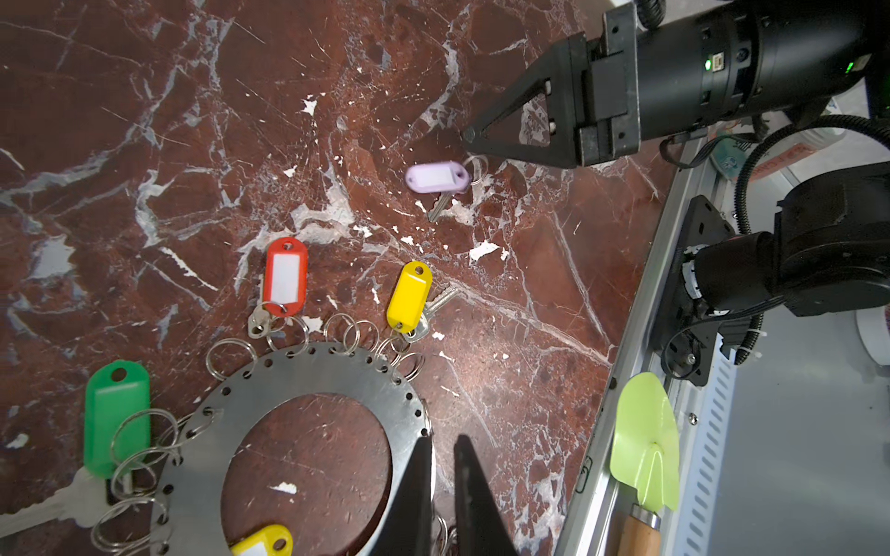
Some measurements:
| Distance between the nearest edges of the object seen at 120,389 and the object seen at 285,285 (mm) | 59 mm |
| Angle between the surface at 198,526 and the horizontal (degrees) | 8 degrees |
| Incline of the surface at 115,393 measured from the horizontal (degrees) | 10 degrees |
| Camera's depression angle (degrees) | 65 degrees |
